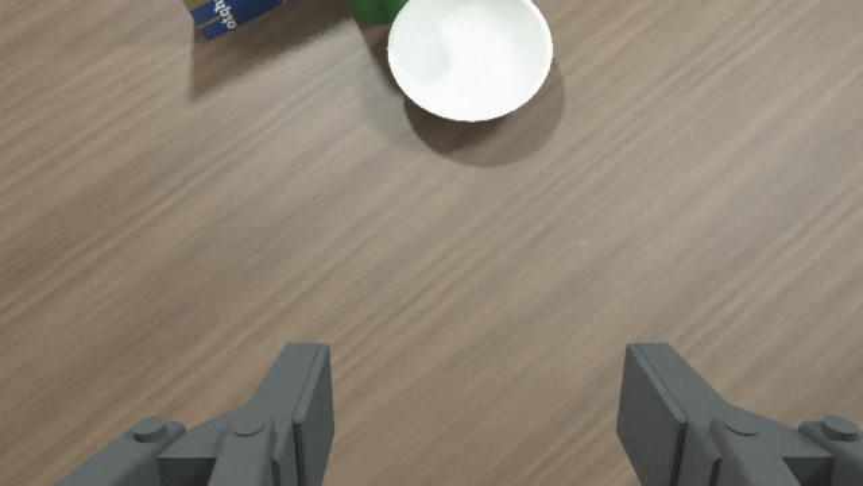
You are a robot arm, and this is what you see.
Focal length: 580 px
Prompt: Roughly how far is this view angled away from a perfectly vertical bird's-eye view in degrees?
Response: 16°

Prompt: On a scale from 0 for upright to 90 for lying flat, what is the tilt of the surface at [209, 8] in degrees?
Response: 12°

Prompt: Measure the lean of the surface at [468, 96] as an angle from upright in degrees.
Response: 88°

